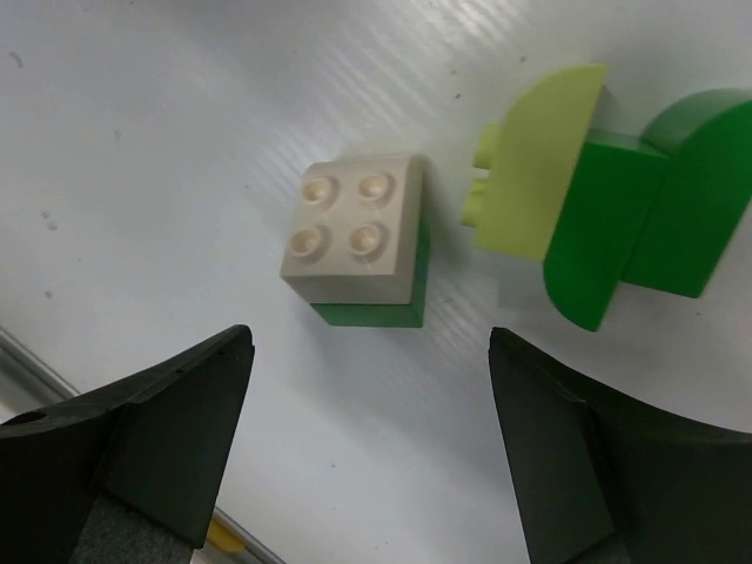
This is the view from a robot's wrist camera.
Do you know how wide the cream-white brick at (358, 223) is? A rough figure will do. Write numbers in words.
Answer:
Three centimetres.
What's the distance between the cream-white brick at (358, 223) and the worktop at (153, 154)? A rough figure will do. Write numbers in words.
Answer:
Ten centimetres.
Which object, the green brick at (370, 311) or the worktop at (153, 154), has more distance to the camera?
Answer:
The worktop.
